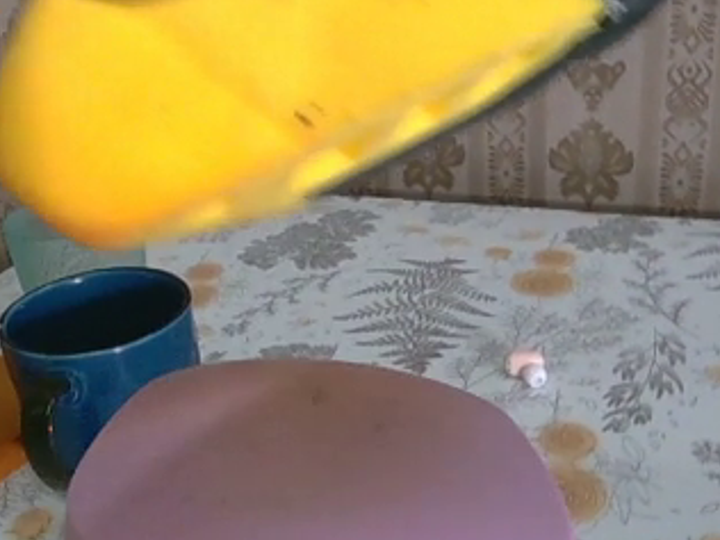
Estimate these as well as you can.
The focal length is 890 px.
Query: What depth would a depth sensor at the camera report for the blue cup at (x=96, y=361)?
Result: 367 millimetres, roughly.
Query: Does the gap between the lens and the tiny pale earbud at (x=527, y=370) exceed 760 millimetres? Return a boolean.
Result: False
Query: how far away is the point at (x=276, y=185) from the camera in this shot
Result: Its depth is about 82 millimetres.
